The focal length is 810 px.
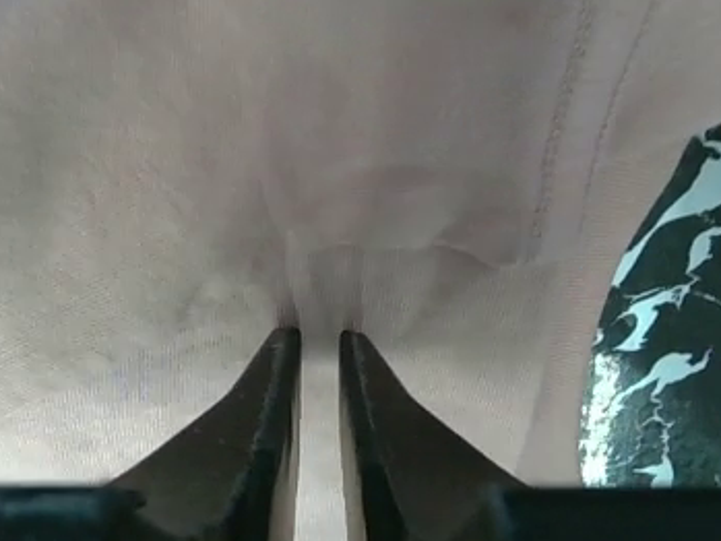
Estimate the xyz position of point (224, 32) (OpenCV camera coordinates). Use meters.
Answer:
(-0.020, -0.036, 0.119)

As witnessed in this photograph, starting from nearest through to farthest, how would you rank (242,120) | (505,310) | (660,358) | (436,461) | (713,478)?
(436,461) → (242,120) → (505,310) → (660,358) → (713,478)

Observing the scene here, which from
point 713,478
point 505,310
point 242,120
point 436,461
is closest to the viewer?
point 436,461

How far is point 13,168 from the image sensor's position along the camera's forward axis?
0.407ft

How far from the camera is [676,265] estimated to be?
162 mm

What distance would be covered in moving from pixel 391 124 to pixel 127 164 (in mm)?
43

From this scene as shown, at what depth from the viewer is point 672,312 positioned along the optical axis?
17.0 cm

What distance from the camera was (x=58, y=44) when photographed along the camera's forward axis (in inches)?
4.45

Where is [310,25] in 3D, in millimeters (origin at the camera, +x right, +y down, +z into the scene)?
(-7, -37, 120)

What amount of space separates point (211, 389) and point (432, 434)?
0.070 m

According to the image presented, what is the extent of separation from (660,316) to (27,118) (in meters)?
0.127

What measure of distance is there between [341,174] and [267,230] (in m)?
0.017

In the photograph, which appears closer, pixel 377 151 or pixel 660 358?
pixel 377 151

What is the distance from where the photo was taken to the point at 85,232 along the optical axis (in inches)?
5.26

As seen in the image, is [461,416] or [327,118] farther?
[461,416]

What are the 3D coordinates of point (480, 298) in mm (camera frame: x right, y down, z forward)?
(22, 5, 150)

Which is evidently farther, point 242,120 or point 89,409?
point 89,409

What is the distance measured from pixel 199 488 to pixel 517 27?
82 mm

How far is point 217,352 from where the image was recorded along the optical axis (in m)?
0.153

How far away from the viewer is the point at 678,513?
0.114ft

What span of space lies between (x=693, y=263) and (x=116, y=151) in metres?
0.112

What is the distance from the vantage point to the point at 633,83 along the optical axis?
12.8 cm

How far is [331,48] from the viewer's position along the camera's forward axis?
12.2 cm
